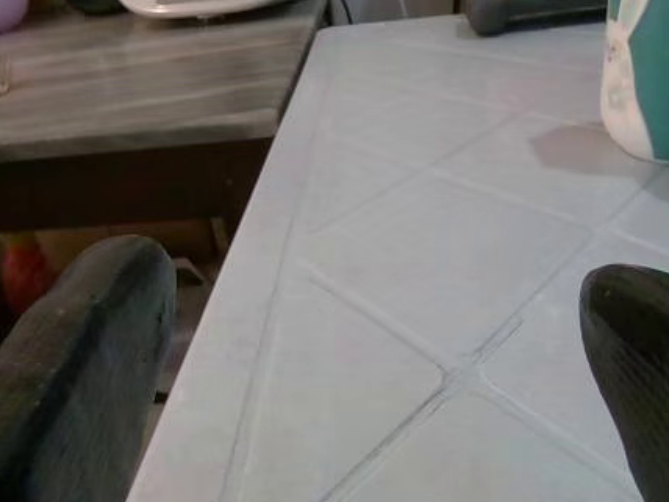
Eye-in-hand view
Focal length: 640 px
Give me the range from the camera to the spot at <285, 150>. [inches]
That's 15.6in.

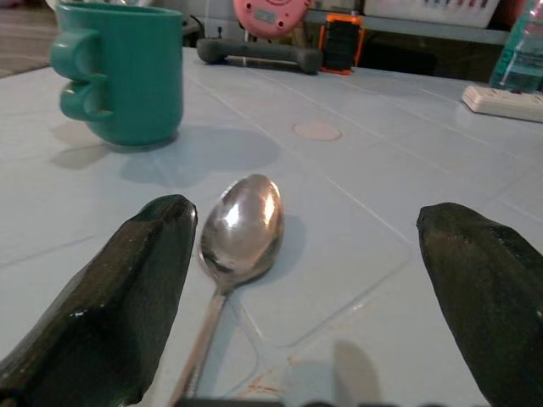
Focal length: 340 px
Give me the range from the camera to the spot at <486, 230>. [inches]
That's 3.0in.

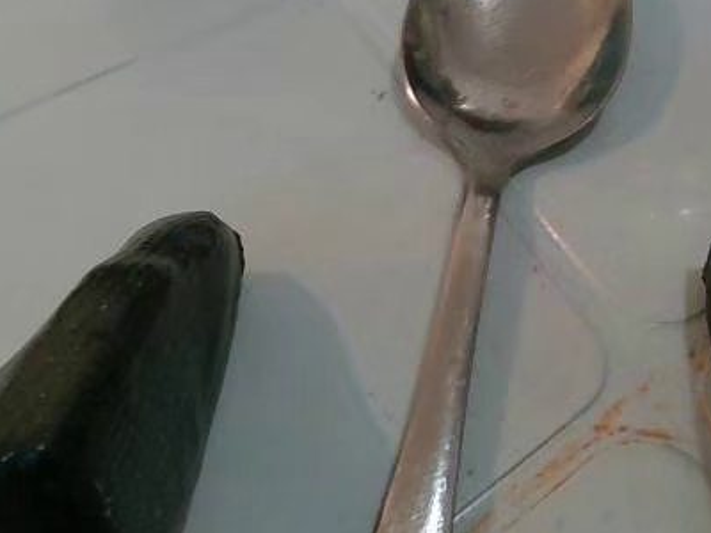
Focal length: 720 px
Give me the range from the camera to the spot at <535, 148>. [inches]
That's 4.5in.

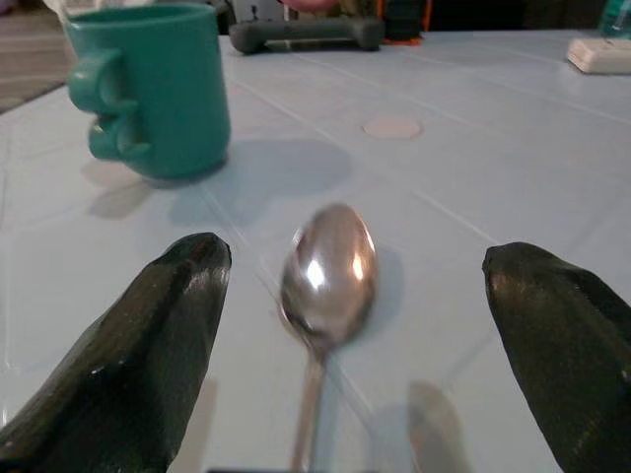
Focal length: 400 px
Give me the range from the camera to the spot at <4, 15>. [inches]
That's 34.5in.

